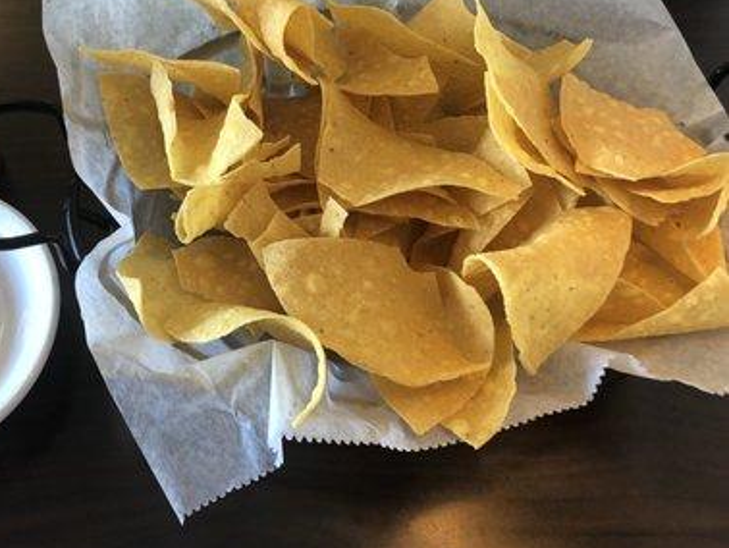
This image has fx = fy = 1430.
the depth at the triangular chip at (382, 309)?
The depth is 503 mm.
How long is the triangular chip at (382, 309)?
I'd guess 86 mm.
